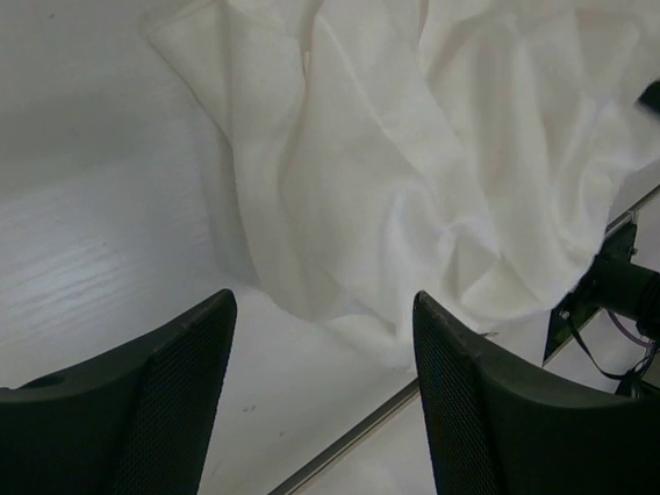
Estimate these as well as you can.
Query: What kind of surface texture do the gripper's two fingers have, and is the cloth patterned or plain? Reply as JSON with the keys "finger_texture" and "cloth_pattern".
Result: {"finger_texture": "finely ridged", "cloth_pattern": "plain"}
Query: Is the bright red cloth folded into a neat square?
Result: No, the cloth is white or cream and lies loosely rumpled.
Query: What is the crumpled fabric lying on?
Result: A smooth, whitish tabletop
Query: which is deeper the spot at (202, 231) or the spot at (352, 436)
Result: The spot at (352, 436).
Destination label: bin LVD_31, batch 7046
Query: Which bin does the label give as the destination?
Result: Bin LVD_31
